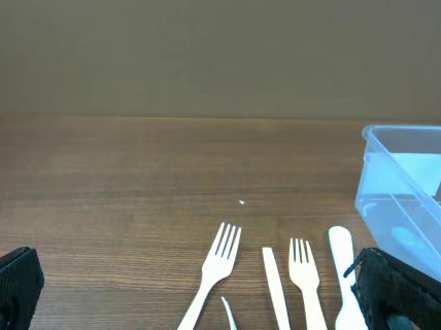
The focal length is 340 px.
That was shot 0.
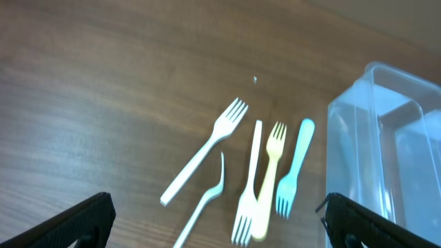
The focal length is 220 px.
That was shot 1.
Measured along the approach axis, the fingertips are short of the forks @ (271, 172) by 175 millimeters.
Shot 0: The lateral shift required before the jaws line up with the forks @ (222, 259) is 20 millimeters right.
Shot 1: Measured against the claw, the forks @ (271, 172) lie right.
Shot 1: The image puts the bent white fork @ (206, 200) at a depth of 272 millimeters.
